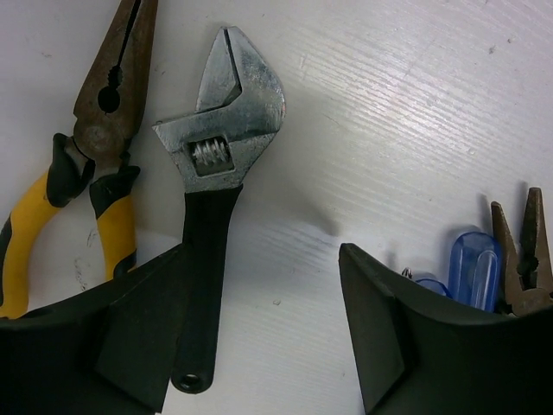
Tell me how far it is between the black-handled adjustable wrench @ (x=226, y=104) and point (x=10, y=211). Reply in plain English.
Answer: approx 0.108 meters
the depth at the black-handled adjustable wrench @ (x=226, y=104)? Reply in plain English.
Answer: Its depth is about 0.121 meters.
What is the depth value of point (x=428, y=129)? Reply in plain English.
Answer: 0.136 meters.
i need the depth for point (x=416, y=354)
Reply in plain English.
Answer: I'd estimate 0.069 meters.
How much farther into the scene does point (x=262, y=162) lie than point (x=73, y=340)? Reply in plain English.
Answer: Approximately 0.076 meters.
